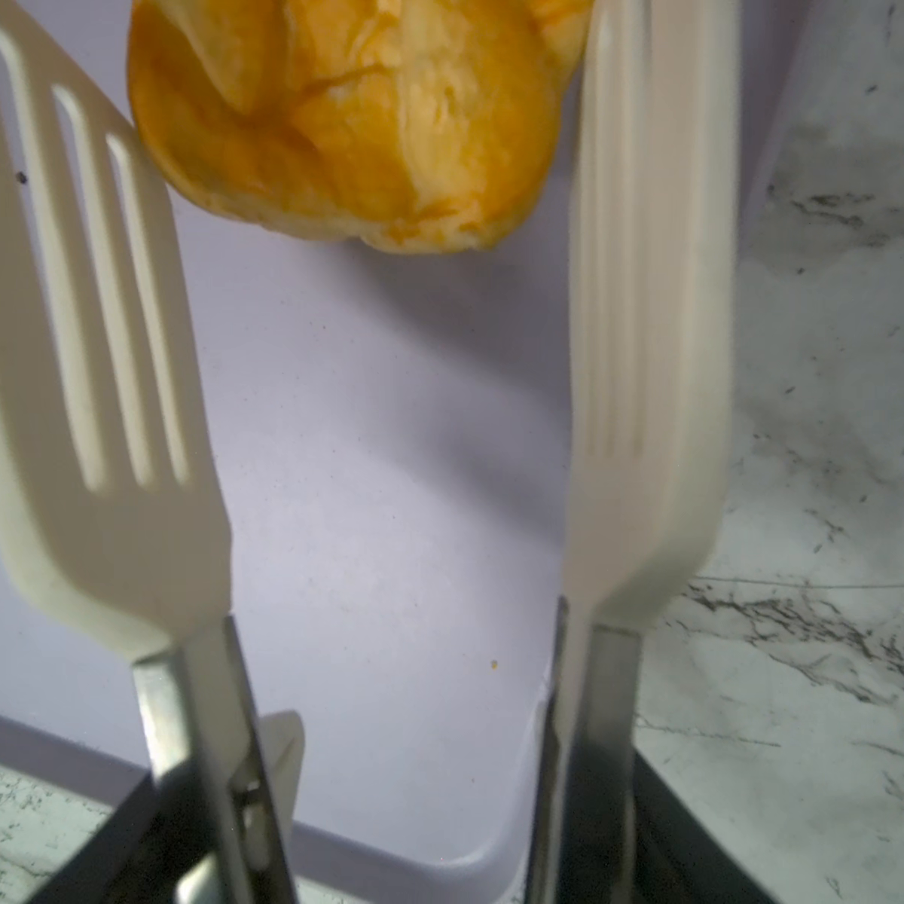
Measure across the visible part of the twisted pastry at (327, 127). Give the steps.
Real span ≈ 6.5 cm
Edges: (137, 127), (559, 127)
Span in the image = 559 - 137 = 422 px
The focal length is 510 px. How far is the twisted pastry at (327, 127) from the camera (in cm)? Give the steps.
Depth = focal length × real span / span in the image = 510 × 6.5 / 422 = 7.9 cm
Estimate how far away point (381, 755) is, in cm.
16.5
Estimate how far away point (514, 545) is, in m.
0.14
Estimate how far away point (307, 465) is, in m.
0.14
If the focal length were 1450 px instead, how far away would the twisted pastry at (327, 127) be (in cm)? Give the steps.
Depth = focal length × real span / span in the image = 1450 × 6.5 / 422 = 22.3 cm
